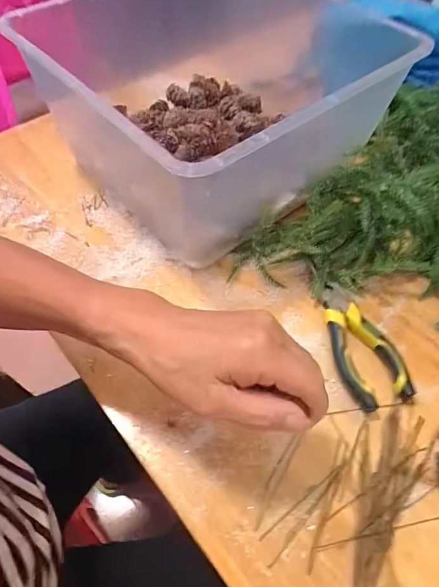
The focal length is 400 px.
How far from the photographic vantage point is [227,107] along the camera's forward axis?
1.654 feet

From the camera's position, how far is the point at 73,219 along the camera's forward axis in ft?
1.495

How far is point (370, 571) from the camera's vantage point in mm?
264

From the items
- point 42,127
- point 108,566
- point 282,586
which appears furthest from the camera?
point 42,127

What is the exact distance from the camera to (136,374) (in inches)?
13.37

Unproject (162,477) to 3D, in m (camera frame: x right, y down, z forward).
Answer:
(-0.044, 0.141, 0.298)

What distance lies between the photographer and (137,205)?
0.448 meters

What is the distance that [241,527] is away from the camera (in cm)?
27.7

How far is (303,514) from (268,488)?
3.1 centimetres

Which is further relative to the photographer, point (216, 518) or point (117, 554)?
point (117, 554)

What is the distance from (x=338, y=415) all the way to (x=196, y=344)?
0.536 ft

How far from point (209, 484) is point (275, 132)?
10.32 inches

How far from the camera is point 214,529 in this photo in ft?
0.904

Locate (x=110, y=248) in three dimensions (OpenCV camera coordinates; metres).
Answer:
(-0.116, -0.046, 0.428)

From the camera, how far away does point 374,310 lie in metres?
0.392

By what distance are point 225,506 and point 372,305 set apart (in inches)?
9.11

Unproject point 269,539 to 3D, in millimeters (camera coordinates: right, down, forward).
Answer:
(35, 175, 274)

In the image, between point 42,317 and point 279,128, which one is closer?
point 42,317

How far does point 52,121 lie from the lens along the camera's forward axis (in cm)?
53.9

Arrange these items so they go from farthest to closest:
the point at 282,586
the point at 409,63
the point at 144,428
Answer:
the point at 409,63 → the point at 144,428 → the point at 282,586

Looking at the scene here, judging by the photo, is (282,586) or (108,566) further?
(108,566)

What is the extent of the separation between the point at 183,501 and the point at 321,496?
0.104 m

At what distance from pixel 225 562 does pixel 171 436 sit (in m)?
0.098
